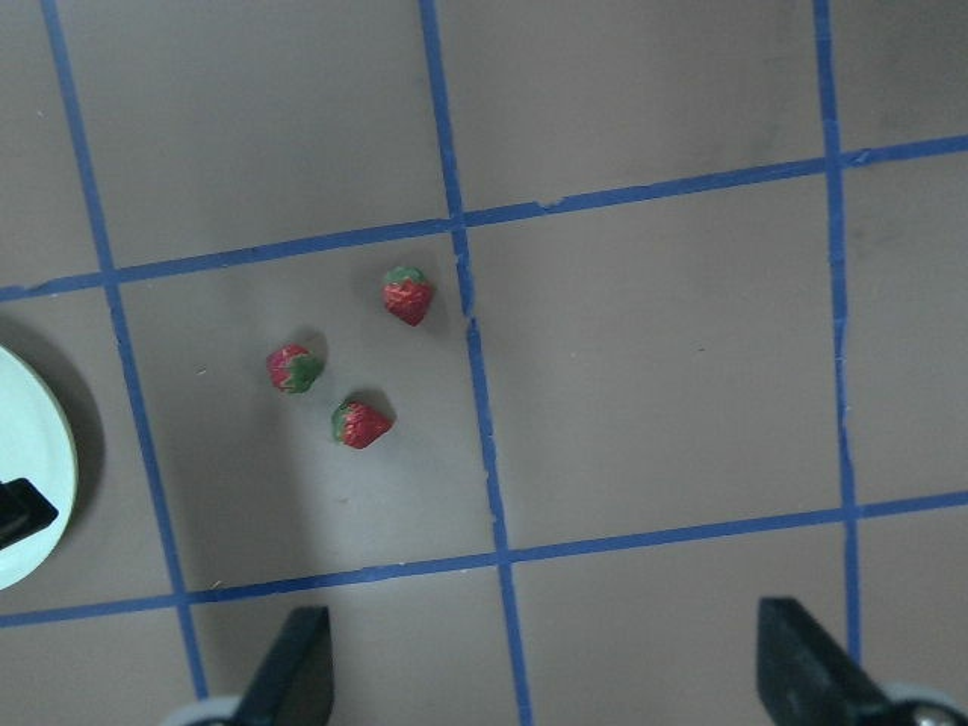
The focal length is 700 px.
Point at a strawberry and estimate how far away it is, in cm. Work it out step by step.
Position in the image: (409, 294)
Edges: (385, 278), (429, 307)
Apparent size = √((429 - 385)² + (307 - 278)²) = 53 px
True size ≈ 3.3 cm
Distance from the camera = focal length × true size / apparent size = 700 × 3.3 / 53 = 43.6 cm
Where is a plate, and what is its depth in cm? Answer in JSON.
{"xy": [38, 454], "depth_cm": 48.9}
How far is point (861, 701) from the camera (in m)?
0.110
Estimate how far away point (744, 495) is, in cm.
49.1
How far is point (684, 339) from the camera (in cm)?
47.2
